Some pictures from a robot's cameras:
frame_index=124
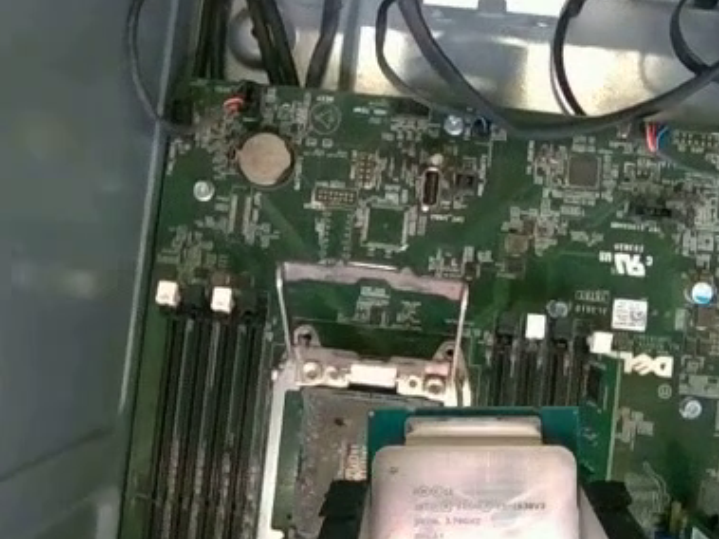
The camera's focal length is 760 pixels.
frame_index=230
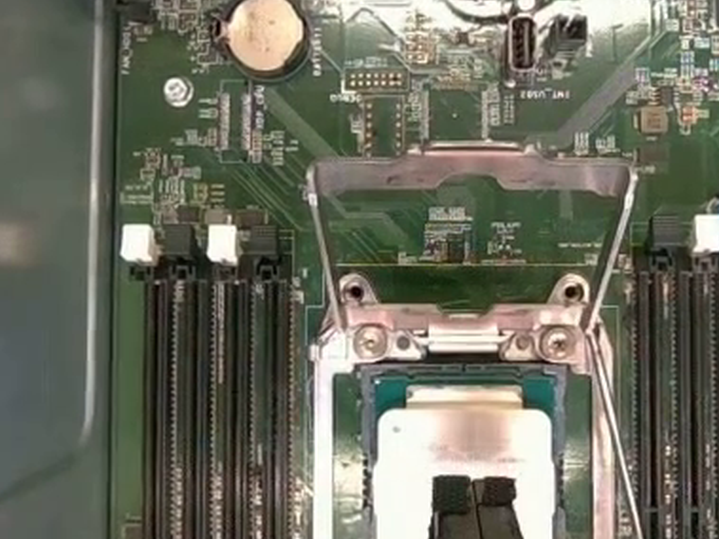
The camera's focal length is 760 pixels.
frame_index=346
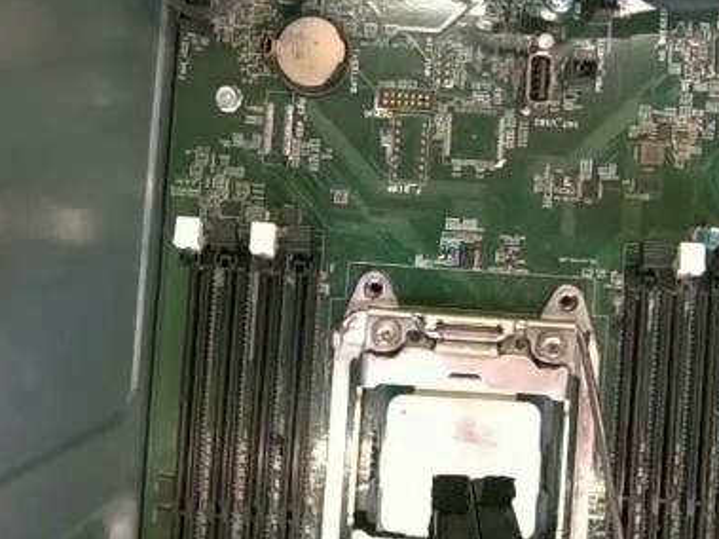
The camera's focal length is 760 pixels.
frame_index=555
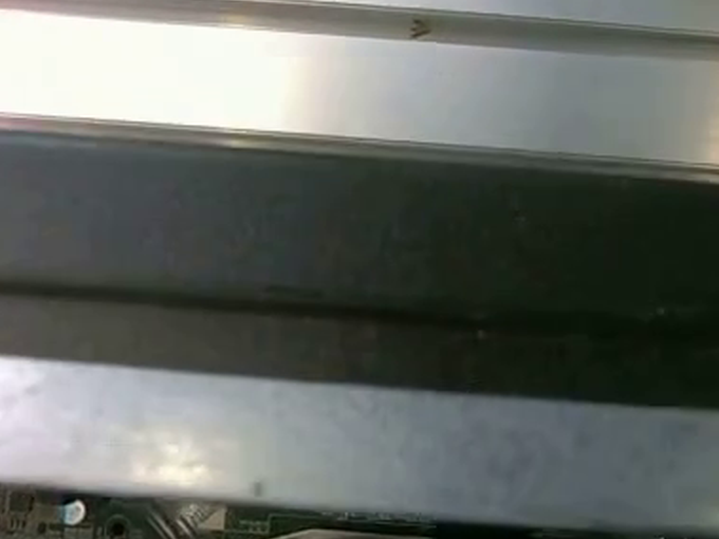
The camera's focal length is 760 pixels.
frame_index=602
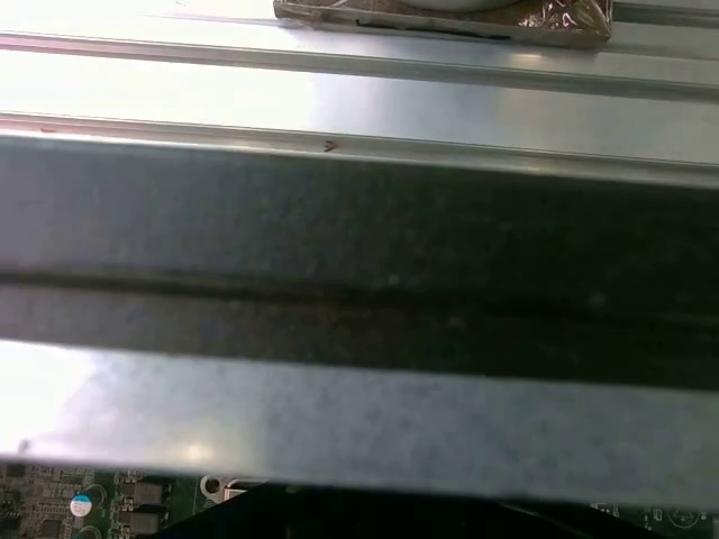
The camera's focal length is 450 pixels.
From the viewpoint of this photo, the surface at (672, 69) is 21.1 cm away.
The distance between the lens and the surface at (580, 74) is 21.2 cm.
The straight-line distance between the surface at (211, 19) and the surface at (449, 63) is 11.7 cm.
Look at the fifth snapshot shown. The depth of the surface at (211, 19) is 21.4 cm.
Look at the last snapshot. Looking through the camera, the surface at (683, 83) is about 21.1 cm away.
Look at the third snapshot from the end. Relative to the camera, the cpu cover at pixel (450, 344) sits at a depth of 21.1 cm.
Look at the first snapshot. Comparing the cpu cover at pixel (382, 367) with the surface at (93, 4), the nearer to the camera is the surface at (93, 4).
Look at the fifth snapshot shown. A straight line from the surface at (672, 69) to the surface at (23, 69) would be 30.9 cm long.
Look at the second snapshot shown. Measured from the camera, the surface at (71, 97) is 18.3 cm away.
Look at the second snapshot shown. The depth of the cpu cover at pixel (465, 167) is 18.6 cm.
